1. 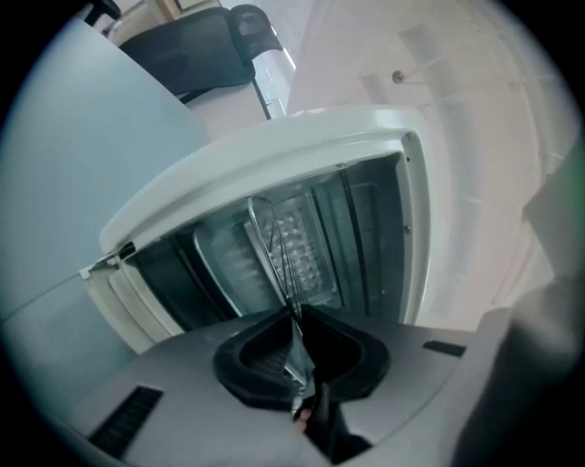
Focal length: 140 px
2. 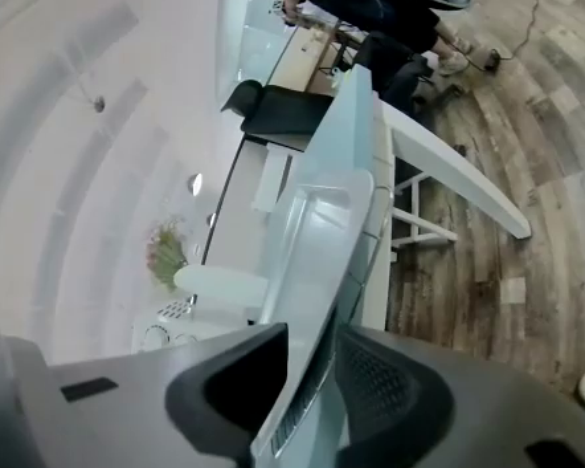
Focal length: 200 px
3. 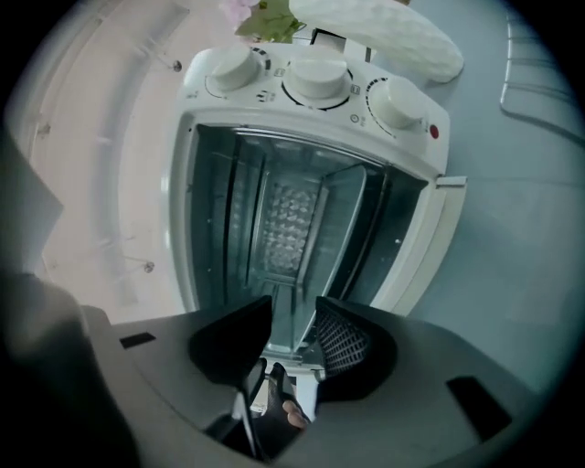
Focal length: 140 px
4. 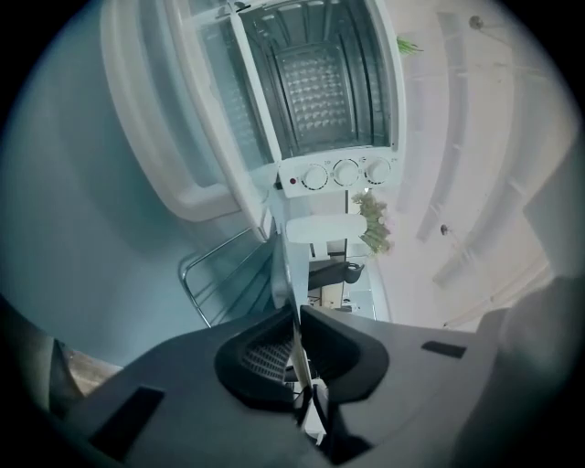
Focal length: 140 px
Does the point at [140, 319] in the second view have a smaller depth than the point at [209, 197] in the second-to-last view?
no
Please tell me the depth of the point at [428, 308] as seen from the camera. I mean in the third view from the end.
around 733 mm
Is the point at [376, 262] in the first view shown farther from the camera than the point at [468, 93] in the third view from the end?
no
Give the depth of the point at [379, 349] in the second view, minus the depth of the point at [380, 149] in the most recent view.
-136 mm
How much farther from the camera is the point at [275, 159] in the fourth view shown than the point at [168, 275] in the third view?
126 mm
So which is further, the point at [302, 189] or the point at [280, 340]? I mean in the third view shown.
the point at [302, 189]
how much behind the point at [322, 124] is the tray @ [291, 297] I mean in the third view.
around 266 mm
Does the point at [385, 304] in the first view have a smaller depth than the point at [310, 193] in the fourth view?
yes
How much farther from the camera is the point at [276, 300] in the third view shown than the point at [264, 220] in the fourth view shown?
240 mm
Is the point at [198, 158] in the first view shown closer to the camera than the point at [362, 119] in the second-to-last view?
yes
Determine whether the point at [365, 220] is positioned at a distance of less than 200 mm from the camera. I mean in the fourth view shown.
no
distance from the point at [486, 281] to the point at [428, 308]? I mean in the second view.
around 279 mm
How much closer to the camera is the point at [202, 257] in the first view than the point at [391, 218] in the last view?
207 mm
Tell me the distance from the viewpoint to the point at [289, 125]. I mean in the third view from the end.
around 892 mm
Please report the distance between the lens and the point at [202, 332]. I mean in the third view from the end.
around 377 mm
